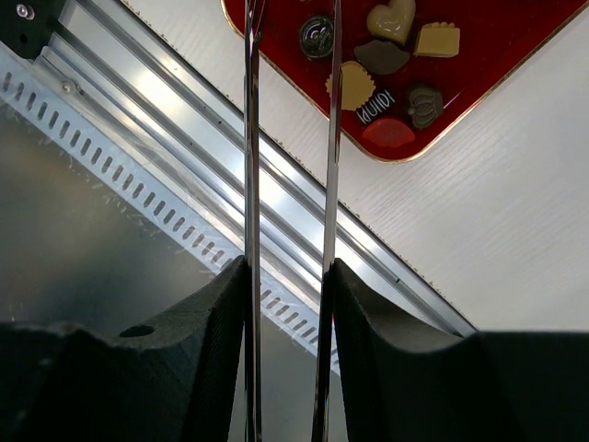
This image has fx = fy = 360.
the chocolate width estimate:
0.025 m
